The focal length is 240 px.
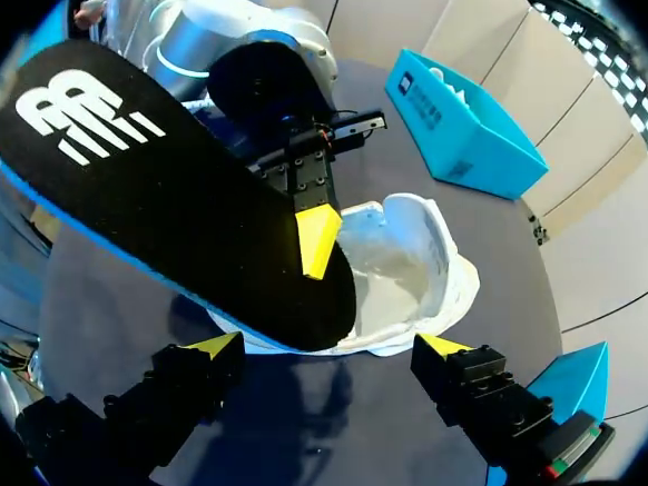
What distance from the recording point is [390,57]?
1262 millimetres

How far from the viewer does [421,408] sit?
0.200m

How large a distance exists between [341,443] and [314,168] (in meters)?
0.249

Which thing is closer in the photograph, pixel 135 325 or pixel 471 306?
pixel 135 325

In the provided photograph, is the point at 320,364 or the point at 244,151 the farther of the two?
the point at 320,364

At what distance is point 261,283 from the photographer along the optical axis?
94mm

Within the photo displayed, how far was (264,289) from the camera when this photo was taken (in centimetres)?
9.6

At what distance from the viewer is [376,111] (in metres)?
0.139

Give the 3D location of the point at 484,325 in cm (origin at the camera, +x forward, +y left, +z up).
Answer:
(26.7, -23.4, -11.8)

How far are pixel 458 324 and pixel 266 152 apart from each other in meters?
0.296

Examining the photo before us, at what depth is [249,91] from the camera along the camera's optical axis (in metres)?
0.125

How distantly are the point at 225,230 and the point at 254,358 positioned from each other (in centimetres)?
16.5

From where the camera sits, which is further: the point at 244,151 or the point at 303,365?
the point at 303,365

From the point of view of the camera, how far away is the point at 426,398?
207 mm

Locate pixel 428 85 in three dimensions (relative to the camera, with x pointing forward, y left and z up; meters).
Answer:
(0.359, -0.205, 0.320)

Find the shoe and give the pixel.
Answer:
[409, 257]

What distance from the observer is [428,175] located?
1.254 ft

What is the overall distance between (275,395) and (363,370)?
92 millimetres
